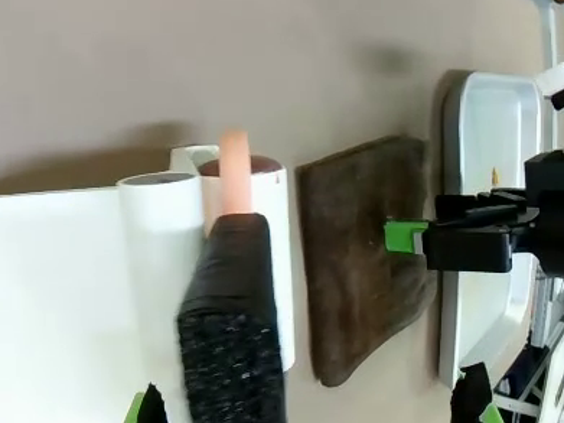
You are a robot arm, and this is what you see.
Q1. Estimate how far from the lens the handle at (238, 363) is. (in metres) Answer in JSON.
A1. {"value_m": 0.101}

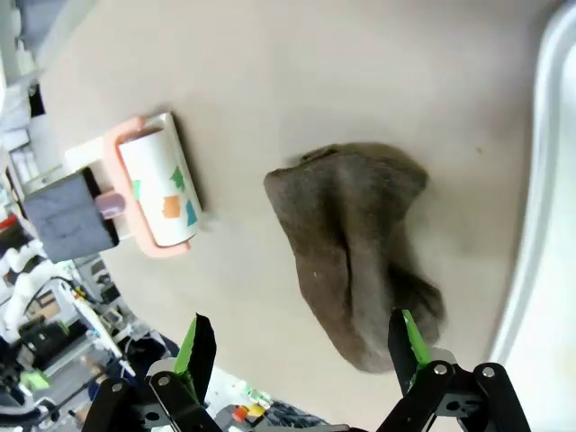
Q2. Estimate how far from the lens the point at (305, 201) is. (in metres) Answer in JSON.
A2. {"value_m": 0.198}

